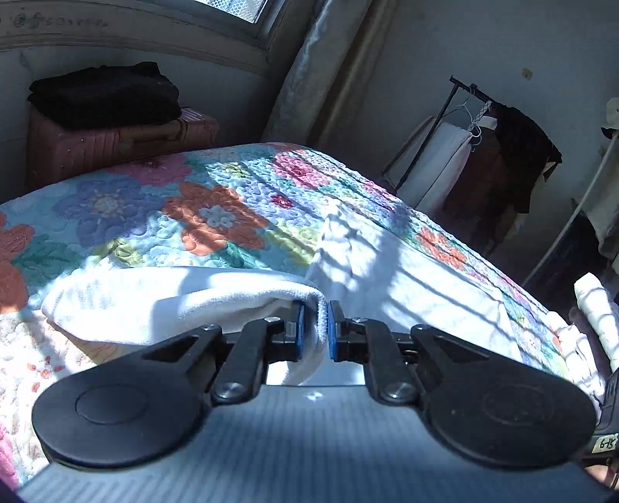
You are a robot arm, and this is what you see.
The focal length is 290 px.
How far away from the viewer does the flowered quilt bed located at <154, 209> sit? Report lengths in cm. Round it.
About 37 centimeters
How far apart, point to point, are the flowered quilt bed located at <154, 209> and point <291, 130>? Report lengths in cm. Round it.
About 86 centimeters
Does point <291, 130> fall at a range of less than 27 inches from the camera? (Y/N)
N
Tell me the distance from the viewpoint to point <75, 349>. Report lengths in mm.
About 177 millimeters
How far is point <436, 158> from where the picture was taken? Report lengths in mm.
About 1066 millimeters
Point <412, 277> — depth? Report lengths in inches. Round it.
About 21 inches
